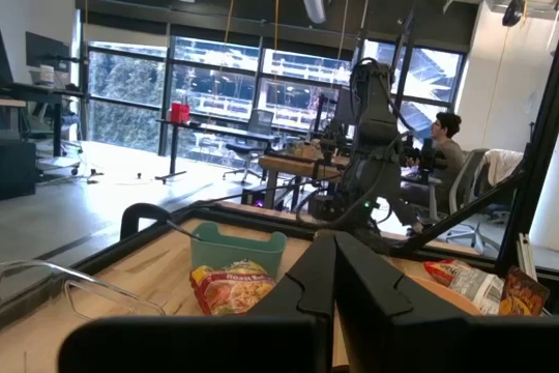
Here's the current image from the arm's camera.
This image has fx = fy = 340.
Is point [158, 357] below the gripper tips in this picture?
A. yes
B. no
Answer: A
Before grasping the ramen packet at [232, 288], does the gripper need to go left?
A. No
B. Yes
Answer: B
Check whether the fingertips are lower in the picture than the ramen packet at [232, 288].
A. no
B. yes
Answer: A
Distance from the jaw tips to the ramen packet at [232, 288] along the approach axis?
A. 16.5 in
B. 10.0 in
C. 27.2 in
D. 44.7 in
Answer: B
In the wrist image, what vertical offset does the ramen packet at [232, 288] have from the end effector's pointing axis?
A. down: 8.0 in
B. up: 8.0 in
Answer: A
